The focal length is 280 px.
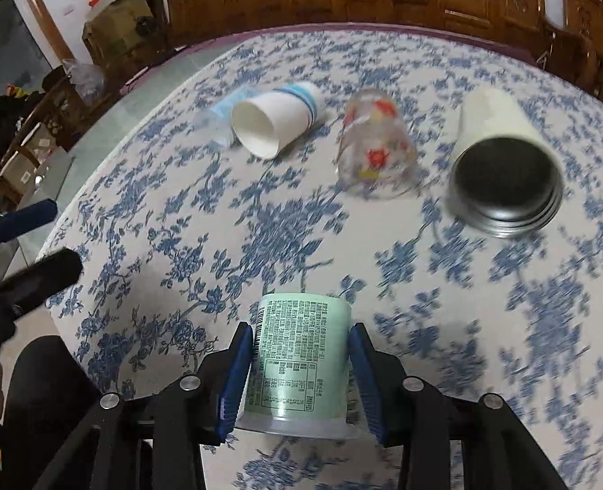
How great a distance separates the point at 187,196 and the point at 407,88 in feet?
1.04

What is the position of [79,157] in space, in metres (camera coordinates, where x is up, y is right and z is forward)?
(0.232, -0.556, 0.508)

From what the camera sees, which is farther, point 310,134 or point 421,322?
point 310,134

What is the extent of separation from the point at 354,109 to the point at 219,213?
0.513ft

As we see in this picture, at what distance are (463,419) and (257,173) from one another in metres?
0.27

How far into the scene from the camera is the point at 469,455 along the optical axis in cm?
5.0

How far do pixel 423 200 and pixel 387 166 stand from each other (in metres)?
0.04

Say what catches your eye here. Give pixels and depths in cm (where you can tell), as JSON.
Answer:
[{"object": "patterned glass", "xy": [374, 148]}, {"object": "floral tablecloth", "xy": [284, 228], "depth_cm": 22.8}, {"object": "cream steel-lined tumbler", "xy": [501, 161], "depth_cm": 16.8}, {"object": "white paper cup", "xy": [275, 116], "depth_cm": 23.6}, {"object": "green cup", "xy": [297, 364], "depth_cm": 10.2}]

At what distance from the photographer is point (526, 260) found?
167 millimetres

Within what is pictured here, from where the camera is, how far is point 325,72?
0.38m

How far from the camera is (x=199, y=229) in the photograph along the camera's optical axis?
25.0 centimetres

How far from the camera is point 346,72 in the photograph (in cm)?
37.5

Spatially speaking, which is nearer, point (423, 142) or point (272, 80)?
point (423, 142)

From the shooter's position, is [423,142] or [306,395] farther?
[423,142]

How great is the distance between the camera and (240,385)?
0.284 feet

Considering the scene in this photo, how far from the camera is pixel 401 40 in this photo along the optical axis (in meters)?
0.44

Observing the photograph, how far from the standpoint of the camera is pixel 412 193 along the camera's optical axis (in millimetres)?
222

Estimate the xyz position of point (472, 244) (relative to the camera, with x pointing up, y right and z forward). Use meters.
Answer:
(0.002, 0.131, 0.185)
